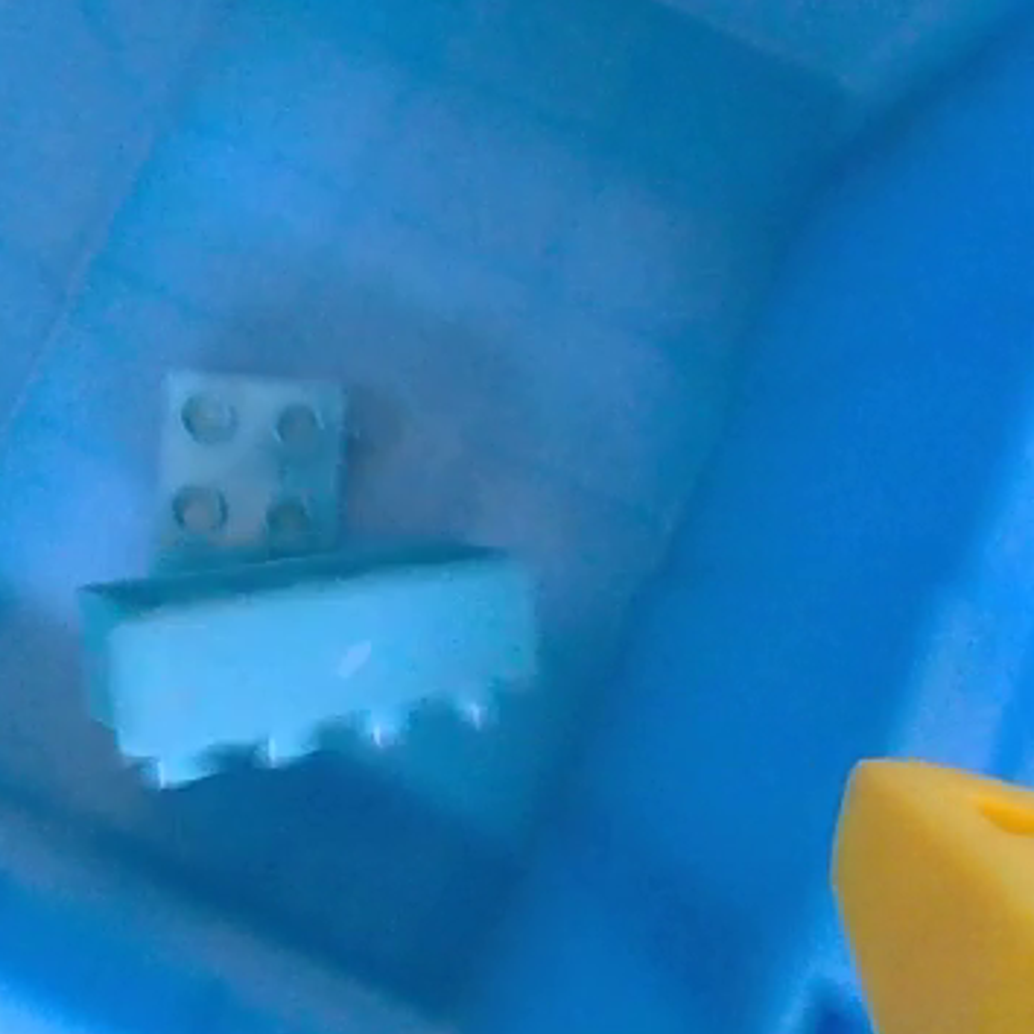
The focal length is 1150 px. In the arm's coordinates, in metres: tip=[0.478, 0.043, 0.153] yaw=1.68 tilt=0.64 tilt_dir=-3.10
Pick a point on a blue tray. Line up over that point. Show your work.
Blue tray: pixel (740, 118)
Going straight down, the gripper lands at: (352, 734)
Gap right in the image ~ 0.082 m
Gap up in the image ~ 0.119 m
Image right, in the arm's axes = (cos(yaw), sin(yaw)) = (cos(1.68), sin(1.68)) = (-0.109, 0.994)
Image up, in the arm's axes = (-sin(yaw), cos(yaw)) = (-0.994, -0.109)
Move = gap right * image right + gap up * image up = 0.082 * (-0.109, 0.994) + 0.119 * (-0.994, -0.109) = (-0.127, 0.069) m
New position = tip + move = (0.478, 0.043) + (-0.127, 0.069) = (0.351, 0.112) m
Distance to move = sqrt((-0.127)**2 + 0.069**2) = 0.145 m
Lined up before moving (within 0.02 m)? 0.145 >= 0.02, so no
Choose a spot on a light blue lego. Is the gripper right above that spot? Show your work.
Light blue lego: pixel (267, 655)
Going straight down, the gripper lands at: (352, 734)
Gap right in the image ~ -0.012 m
Gap up in the image ~ 0.012 m
Image right, in the arm's axes = (cos(yaw), sin(yaw)) = (cos(1.68), sin(1.68)) = (-0.109, 0.994)
Image up, in the arm's axes = (-sin(yaw), cos(yaw)) = (-0.994, -0.109)
Move = gap right * image right + gap up * image up = -0.012 * (-0.109, 0.994) + 0.012 * (-0.994, -0.109) = (-0.011, -0.013) m
New position = tip + move = (0.478, 0.043) + (-0.011, -0.013) = (0.467, 0.030) m
Distance to move = sqrt((-0.011)**2 + (-0.013)**2) = 0.017 m
Lined up (within 0.02 m)? 0.017 < 0.02, so yes
